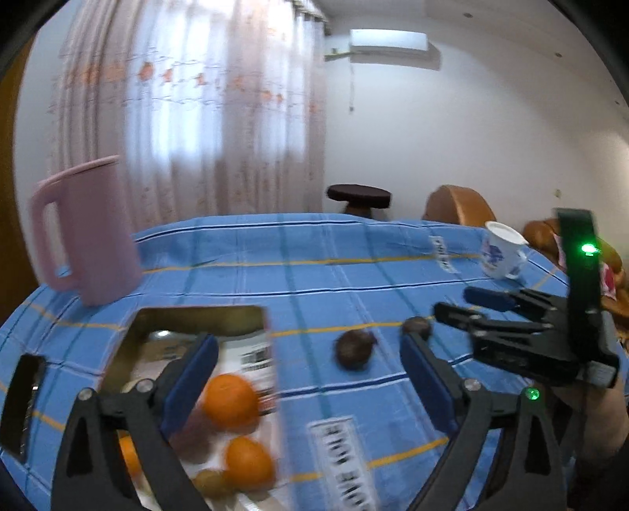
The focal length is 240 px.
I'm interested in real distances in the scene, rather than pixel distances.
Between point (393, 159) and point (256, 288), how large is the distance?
2433 mm

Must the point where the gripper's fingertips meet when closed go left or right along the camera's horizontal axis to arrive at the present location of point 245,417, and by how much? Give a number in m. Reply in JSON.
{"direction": "left", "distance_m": 0.045}

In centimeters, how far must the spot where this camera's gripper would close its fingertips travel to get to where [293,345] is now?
12.5

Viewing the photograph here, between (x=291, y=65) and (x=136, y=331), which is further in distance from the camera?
(x=291, y=65)

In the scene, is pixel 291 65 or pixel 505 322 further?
pixel 291 65

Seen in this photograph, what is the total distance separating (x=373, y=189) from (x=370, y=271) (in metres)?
2.076

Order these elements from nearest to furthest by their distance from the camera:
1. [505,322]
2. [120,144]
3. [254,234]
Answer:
[505,322], [254,234], [120,144]

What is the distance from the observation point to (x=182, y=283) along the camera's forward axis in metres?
0.338

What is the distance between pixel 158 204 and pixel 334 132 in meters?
2.050

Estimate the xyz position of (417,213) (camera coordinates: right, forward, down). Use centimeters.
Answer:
(118.7, 235.7, -59.6)

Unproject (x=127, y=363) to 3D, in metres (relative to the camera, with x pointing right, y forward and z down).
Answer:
(-0.175, 0.171, 0.091)

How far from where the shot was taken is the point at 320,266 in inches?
15.64

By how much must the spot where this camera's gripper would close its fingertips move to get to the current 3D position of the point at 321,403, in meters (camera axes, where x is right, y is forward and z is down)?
(0.012, 0.054, 0.081)

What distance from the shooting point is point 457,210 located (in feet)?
3.913

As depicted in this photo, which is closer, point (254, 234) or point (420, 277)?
point (420, 277)

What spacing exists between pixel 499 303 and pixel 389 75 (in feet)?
8.859

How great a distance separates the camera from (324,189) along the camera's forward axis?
2534mm

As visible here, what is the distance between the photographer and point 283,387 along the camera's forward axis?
0.651 ft

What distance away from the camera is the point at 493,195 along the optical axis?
1947mm

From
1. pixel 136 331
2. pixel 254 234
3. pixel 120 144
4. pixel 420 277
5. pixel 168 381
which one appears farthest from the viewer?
pixel 120 144

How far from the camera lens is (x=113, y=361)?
0.146 m

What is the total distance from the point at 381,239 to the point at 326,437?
0.355 m

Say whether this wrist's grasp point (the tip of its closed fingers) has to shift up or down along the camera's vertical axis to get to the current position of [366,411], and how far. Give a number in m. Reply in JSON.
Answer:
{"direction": "down", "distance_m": 0.088}

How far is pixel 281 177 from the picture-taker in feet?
6.083

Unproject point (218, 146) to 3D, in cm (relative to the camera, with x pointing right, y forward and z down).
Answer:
(-50.9, 118.4, -70.4)

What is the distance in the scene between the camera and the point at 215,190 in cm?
129.2

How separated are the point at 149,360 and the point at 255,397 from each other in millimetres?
134
